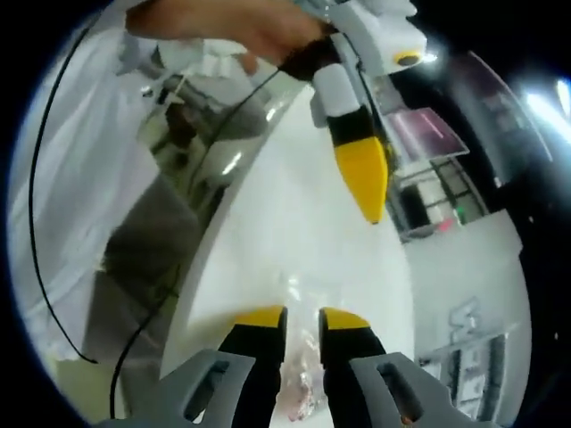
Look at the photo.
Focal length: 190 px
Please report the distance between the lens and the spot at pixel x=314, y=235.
Around 7.5 inches

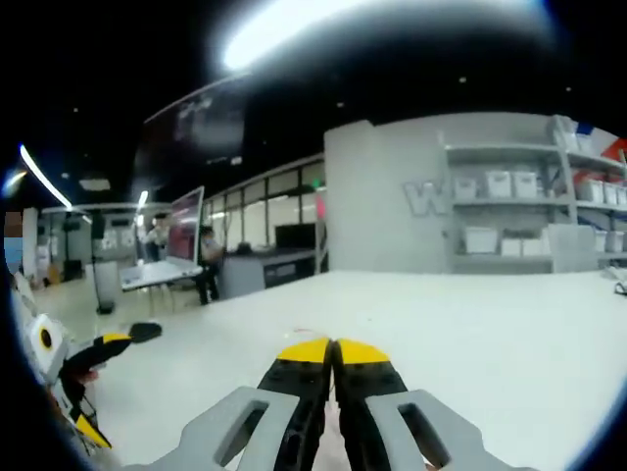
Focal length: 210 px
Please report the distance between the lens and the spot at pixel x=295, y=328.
Around 18.5 inches

